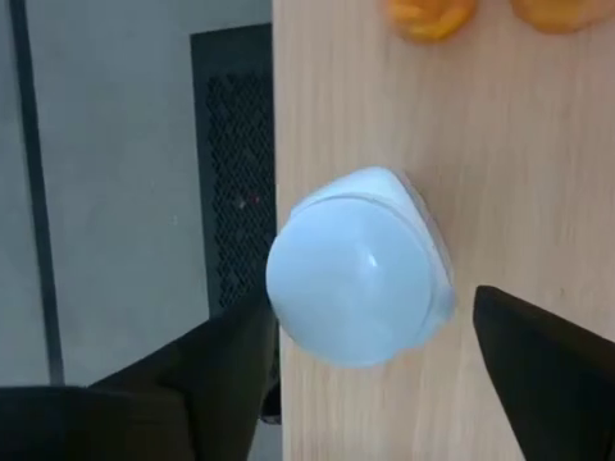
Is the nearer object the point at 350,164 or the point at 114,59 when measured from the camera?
the point at 350,164

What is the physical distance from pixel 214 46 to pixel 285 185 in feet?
1.61

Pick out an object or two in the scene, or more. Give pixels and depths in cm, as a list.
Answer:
- white bottle (358, 278): 9.1 cm

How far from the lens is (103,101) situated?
1.29 meters

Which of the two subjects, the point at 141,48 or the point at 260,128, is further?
the point at 141,48

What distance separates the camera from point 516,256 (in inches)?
6.04

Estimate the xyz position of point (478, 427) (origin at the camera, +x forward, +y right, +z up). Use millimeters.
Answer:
(165, 71, -81)

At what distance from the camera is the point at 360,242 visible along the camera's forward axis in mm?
90

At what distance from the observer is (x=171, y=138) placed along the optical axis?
47.86 inches

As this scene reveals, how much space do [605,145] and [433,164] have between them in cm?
6.0

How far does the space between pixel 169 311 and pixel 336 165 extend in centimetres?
122.6

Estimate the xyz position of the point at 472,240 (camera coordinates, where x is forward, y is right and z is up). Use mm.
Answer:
(158, 65, -4)

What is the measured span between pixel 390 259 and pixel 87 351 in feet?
5.21

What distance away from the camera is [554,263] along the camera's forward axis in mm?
149

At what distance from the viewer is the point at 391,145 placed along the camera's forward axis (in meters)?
0.17

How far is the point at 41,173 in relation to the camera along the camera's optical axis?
1408mm

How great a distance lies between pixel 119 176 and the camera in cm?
129.5

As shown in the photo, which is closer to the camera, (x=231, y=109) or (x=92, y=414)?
(x=92, y=414)
